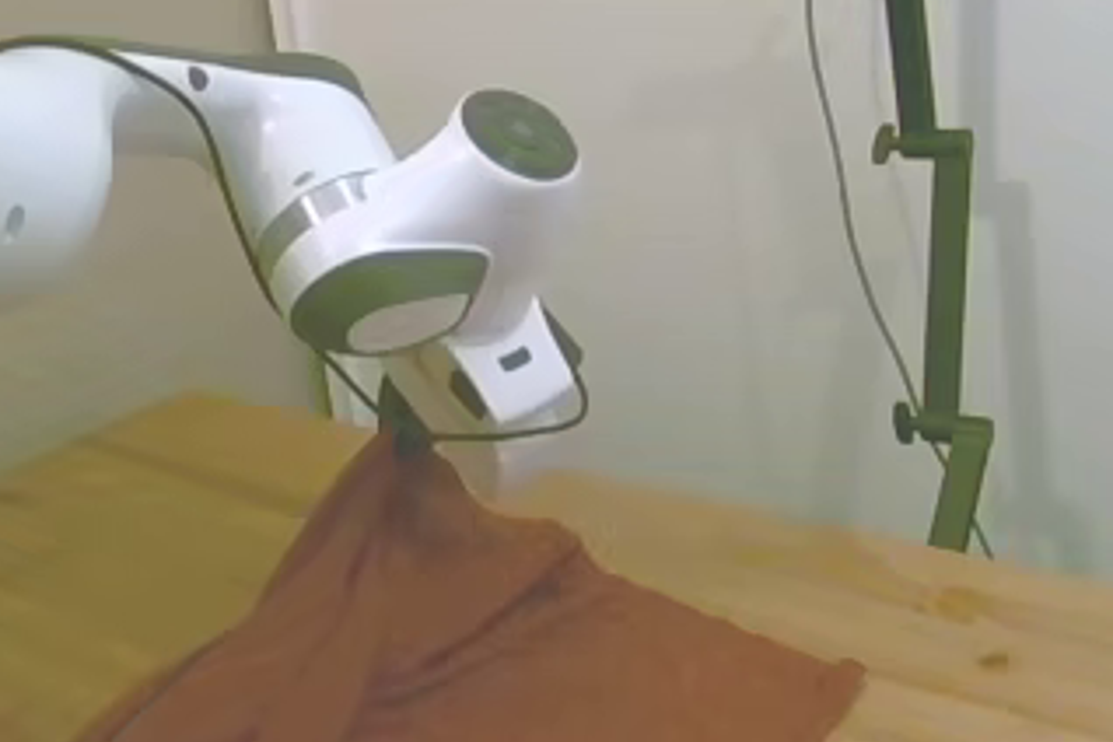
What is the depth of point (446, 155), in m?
0.721
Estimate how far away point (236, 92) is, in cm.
73.7
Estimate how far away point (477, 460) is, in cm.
86.6
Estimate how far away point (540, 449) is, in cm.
85.1
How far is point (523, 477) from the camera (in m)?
0.862
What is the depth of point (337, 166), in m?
0.733
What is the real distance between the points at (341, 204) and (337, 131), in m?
0.052
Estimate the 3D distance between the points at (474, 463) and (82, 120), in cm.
40.3
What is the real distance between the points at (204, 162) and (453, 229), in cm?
14.6
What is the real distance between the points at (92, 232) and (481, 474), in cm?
38.9
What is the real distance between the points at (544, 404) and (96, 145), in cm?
36.2
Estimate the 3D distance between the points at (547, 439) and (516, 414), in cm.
4.9
